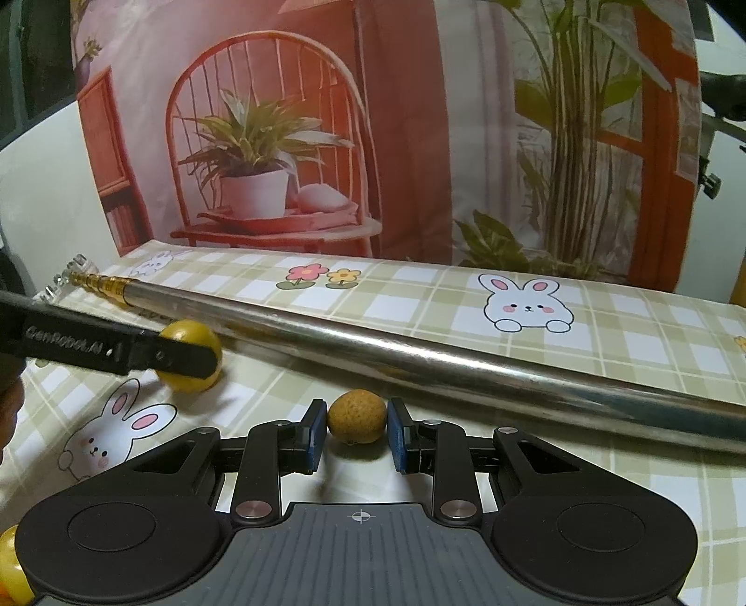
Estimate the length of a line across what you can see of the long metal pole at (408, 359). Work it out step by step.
Real span ~ 2.8 cm
Edge pixels: (403, 386), (413, 337)
Span in pixels = sqrt((413 - 403)**2 + (386 - 337)**2) = 50 px
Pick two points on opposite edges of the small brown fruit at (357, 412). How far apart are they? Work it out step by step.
Real span ~ 2.4 cm
Edge pixels: (357, 389), (357, 443)
Span in pixels = 443 - 389 = 54 px
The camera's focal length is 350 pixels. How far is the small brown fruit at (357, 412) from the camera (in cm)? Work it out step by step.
Depth = focal length * real span / span in pixels = 350 * 2.4 / 54 = 15.6 cm
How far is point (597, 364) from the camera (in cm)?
19.4
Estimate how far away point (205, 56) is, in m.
0.432
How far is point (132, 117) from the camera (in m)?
0.550
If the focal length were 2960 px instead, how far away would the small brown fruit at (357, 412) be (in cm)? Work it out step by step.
Depth = focal length * real span / span in pixels = 2960 * 2.4 / 54 = 131.6 cm
